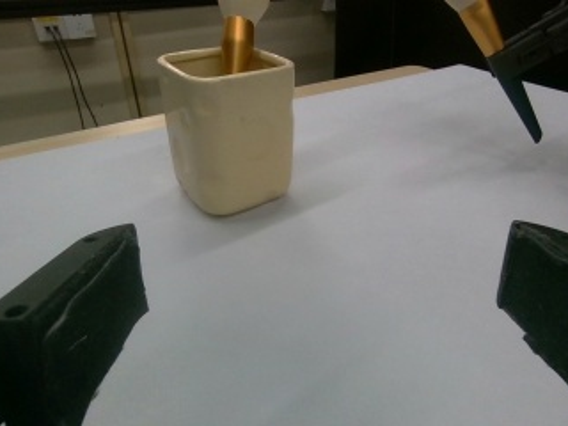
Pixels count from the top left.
[request] Please work out how wide the cream square cup at column 228, row 110 is. Use inches. Roughly is fine. Return JSON.
[reply] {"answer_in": 4}
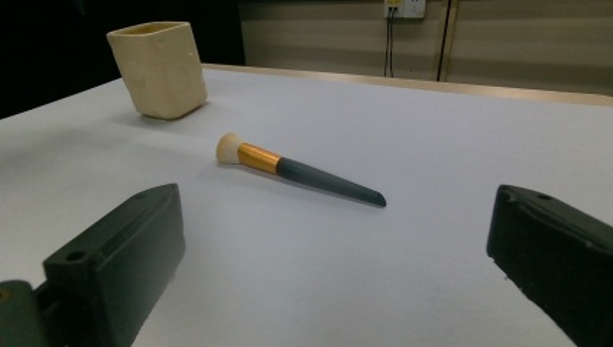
[request] Please work out how wide the cup at column 153, row 48 is. Use inches. Roughly is fine. Return JSON.
[reply] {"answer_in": 4}
